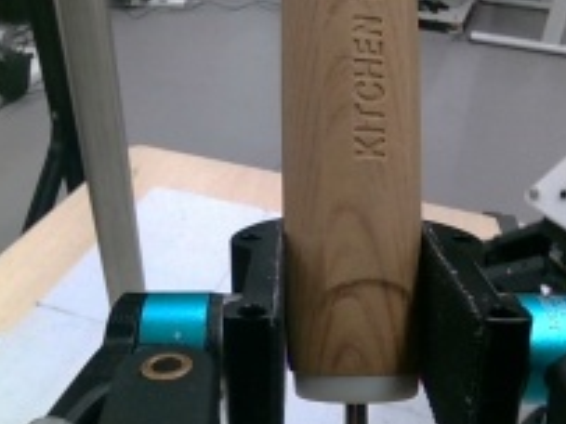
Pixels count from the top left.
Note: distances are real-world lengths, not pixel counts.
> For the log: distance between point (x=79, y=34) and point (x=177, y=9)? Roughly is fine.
That's roughly 3.2 meters.
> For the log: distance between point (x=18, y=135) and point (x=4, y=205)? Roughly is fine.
That's roughly 0.4 meters.
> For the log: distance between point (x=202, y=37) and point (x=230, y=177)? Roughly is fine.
That's roughly 2.4 meters.
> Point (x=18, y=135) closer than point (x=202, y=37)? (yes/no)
yes
